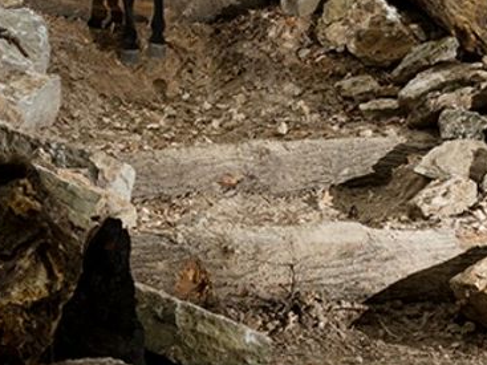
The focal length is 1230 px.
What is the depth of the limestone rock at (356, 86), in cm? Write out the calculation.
Endpoints: (339, 93), (378, 82)
Physical size ≈ 29.1 cm
Size in the image = √((378 - 339)² + (93 - 82)²) = 41 px
Depth = focal length · physical size / size in the image = 1230 · 29.1 / 41 = 873.0 cm
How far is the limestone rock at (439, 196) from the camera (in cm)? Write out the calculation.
Endpoints: (409, 205), (478, 192)
Physical size ≈ 36.5 cm
Size in the image = √((478 - 409)² + (205 - 192)²) = 70 px
Depth = focal length · physical size / size in the image = 1230 · 36.5 / 70 = 641.4 cm
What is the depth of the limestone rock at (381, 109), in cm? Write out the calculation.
Endpoints: (358, 108), (400, 107)
Physical size ≈ 28.2 cm
Size in the image = √((400 - 358)² + (108 - 107)²) = 42 px
Depth = focal length · physical size / size in the image = 1230 · 28.2 / 42 = 825.9 cm
